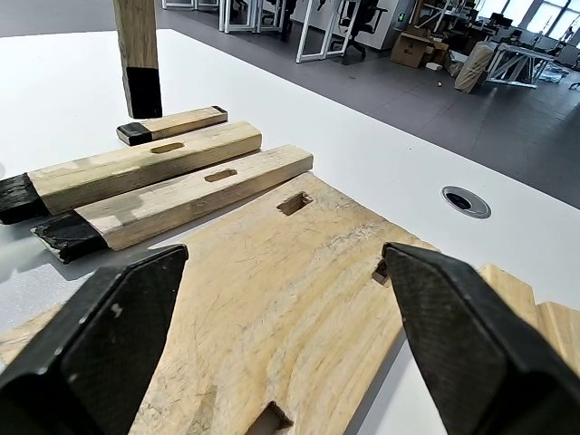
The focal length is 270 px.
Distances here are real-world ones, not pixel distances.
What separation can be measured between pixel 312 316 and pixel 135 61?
0.21m

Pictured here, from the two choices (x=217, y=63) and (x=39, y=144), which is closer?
(x=39, y=144)

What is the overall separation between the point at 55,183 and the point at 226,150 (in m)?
0.14

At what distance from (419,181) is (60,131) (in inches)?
15.76

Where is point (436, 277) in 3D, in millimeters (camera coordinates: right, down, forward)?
(37, 11, 69)

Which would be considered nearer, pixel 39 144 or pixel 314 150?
pixel 39 144

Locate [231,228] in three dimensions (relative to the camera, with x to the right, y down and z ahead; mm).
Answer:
(-39, -4, 190)

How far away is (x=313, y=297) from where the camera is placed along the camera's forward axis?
0.533 feet

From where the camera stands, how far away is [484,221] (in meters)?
0.31

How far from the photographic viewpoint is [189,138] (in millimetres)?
271

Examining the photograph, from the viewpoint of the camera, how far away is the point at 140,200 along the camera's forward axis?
19.9 cm

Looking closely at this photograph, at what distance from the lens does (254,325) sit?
0.14 m

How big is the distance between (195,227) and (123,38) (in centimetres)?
13.5

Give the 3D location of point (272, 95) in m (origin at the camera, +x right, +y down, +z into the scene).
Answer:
(-0.026, -0.228, 0.452)

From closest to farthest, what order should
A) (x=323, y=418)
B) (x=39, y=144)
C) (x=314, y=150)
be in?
(x=323, y=418), (x=39, y=144), (x=314, y=150)

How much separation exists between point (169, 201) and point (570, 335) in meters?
0.30

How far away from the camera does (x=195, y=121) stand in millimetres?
320

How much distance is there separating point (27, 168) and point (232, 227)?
0.639ft

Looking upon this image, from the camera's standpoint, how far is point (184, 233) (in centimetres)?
21.1

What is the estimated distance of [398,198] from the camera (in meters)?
0.31

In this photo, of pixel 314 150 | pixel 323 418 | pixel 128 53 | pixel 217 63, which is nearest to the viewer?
pixel 323 418

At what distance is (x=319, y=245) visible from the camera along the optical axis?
19.5cm

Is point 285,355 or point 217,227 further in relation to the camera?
point 217,227
